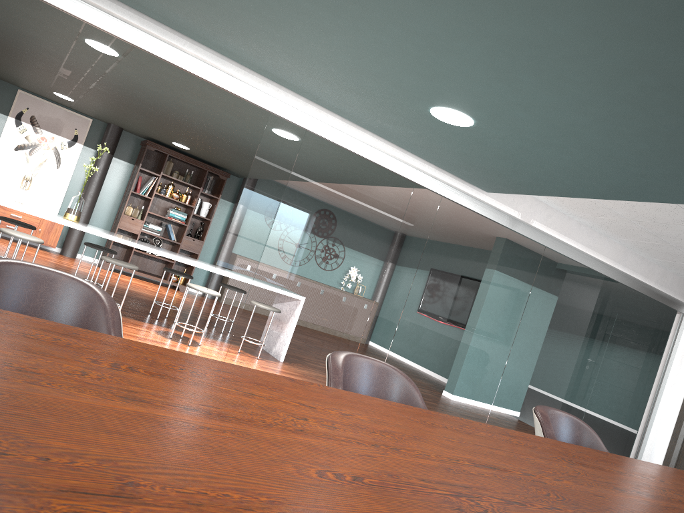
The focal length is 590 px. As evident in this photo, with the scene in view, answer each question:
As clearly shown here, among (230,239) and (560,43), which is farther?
(230,239)

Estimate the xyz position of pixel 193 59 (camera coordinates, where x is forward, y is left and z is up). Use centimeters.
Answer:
(358, 90, 119)

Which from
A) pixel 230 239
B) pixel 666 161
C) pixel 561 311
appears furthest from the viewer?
pixel 561 311

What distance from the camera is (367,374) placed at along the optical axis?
2.13m

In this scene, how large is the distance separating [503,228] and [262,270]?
2.19 m

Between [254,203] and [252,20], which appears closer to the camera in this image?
[252,20]

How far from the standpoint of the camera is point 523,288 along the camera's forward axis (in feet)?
17.1

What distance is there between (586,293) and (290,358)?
3.09 meters

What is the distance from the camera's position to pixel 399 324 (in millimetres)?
4623

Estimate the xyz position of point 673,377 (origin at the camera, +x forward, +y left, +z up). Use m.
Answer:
(6.41, -3.59, -1.31)

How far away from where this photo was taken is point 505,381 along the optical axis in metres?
5.28

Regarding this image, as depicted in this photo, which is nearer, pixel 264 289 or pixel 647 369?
pixel 264 289

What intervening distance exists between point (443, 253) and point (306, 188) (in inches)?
51.9

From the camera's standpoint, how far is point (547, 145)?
315 centimetres

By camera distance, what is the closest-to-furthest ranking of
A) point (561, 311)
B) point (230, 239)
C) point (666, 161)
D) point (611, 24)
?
point (611, 24) → point (666, 161) → point (230, 239) → point (561, 311)

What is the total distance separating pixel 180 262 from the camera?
375 inches

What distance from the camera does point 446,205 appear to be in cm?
468

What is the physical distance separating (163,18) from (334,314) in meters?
2.23

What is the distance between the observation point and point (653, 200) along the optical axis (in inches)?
136

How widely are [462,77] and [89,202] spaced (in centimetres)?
727

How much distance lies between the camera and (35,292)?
5.16ft

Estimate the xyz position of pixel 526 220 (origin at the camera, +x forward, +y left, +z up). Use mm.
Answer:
(5003, -1560, 307)

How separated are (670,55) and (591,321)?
425 cm
